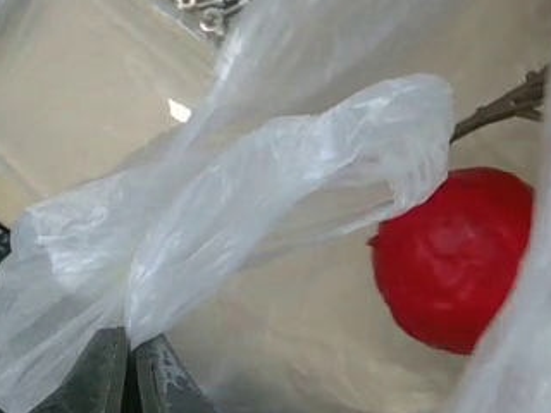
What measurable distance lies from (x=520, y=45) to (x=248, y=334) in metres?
0.19

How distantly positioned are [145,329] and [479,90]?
0.26 metres

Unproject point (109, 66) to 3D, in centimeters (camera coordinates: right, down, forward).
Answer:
(-9.6, -8.1, 42.2)

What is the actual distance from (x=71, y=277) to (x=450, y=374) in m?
0.25

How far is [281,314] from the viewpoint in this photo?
0.39 meters

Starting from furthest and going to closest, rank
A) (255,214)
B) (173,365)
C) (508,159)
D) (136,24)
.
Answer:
(136,24)
(508,159)
(255,214)
(173,365)

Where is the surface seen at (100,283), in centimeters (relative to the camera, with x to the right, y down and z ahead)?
(-3.5, 1.5, 14.6)

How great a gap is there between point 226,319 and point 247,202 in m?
0.26

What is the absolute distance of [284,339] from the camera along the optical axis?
0.39 meters

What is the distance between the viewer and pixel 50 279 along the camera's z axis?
149mm

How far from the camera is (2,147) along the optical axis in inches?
17.74

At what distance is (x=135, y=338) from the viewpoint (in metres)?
0.13

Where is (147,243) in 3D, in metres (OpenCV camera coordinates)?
(-0.025, 0.007, 0.143)

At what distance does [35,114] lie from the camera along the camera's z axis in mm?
440

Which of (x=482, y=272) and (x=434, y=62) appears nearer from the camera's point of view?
(x=482, y=272)

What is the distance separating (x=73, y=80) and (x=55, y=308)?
1.005 ft

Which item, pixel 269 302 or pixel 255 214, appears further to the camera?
pixel 269 302

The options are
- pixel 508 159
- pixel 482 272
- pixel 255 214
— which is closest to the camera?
pixel 255 214

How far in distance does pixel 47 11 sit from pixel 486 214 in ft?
0.94

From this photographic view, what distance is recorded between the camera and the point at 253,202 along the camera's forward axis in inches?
5.70

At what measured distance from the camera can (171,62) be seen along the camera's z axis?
0.41 metres

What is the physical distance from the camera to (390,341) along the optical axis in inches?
14.62

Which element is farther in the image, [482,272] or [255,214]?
[482,272]
